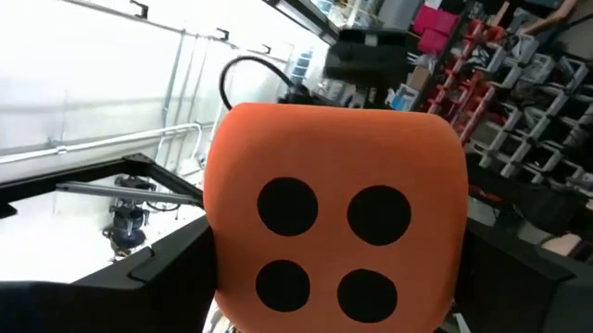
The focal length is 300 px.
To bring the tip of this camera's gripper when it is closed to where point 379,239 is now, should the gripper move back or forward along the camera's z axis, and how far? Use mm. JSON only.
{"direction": "back", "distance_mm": 30}

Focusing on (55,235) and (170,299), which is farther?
(55,235)

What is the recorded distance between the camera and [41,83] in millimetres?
1702

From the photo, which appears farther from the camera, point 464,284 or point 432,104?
point 432,104

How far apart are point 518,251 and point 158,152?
3085 millimetres

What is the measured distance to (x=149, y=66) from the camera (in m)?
2.30

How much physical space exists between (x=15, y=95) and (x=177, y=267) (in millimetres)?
2211

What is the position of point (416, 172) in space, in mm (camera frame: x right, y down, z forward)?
(30, 1, 75)

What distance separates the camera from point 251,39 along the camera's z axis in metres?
3.27

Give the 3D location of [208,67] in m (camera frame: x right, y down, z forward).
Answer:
(-0.860, -0.964, 2.869)

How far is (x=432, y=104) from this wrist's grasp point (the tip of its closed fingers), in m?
2.17

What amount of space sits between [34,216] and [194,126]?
1.49m

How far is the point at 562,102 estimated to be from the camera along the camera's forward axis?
172.1 cm

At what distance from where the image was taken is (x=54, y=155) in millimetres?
1941

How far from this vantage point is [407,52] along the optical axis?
235 millimetres

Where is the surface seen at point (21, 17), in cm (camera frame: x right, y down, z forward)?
(-138.9, -76.1, 149.7)

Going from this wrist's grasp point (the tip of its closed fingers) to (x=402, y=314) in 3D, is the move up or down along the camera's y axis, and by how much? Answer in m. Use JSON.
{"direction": "down", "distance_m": 0.022}

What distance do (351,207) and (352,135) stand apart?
0.74 inches

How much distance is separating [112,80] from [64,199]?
928 mm

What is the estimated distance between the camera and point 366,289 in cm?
8.2

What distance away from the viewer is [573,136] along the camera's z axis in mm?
1721

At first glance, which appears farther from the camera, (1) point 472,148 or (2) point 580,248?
(1) point 472,148

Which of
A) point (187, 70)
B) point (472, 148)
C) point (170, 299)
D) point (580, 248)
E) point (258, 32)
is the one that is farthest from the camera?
point (258, 32)

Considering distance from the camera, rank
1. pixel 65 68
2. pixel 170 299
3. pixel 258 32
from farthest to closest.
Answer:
pixel 258 32
pixel 65 68
pixel 170 299

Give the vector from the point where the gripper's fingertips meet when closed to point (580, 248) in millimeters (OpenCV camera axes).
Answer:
(538, 138, 464)

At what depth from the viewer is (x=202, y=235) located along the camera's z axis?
0.08 m

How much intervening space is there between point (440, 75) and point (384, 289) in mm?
2231
